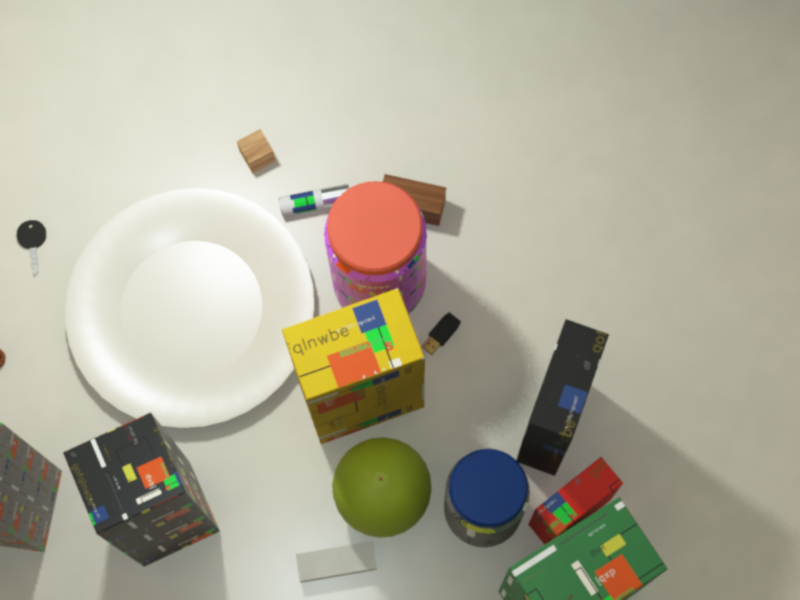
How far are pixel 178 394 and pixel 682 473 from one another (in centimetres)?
44.5

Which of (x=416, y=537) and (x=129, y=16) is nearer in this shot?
(x=416, y=537)

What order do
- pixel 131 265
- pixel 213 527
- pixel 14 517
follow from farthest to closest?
pixel 131 265 > pixel 213 527 > pixel 14 517

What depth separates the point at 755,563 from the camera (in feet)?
4.253

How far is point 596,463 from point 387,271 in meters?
0.231

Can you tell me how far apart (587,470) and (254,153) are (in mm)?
421

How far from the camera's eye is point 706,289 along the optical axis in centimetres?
136.7

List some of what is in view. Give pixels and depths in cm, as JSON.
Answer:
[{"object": "battery", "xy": [310, 200], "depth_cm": 137.8}]

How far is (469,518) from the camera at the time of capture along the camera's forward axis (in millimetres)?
1200

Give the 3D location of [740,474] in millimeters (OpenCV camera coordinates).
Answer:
(295, 151, 1319)

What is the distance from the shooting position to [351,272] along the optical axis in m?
1.236

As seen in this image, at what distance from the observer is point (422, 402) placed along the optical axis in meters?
1.317

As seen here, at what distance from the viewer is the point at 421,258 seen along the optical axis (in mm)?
1253

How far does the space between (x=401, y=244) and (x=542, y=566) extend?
0.280 meters

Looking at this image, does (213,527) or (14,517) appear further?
(213,527)

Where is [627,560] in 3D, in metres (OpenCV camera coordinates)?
(0.169, 0.194, 1.131)

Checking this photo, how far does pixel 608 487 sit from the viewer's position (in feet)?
4.036

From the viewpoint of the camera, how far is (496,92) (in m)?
1.425
